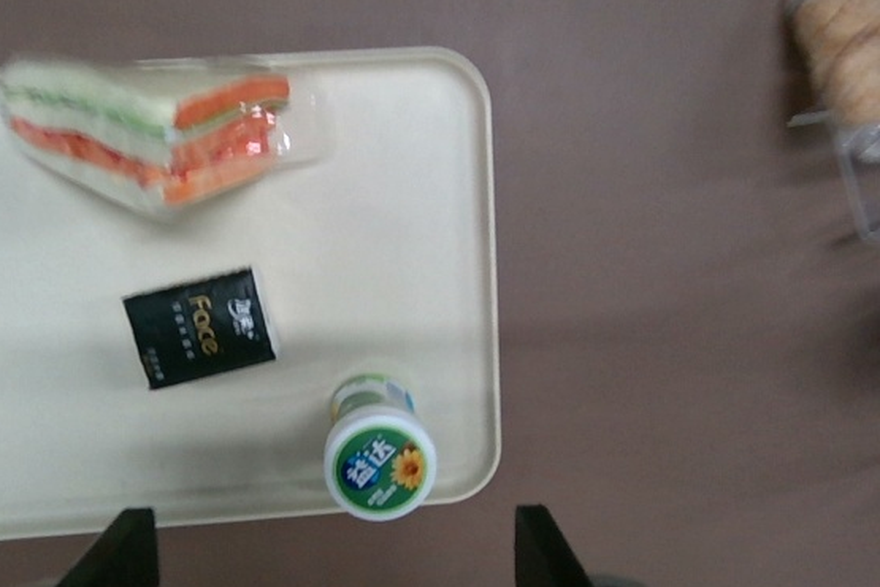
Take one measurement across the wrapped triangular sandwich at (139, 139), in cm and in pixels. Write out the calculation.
Real size ≈ 15.7 cm
Endpoints: (16, 139), (316, 139)
Apparent size = 316 − 16 = 300 px
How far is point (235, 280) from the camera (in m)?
0.331
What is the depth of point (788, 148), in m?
0.366
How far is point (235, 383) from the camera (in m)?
0.367
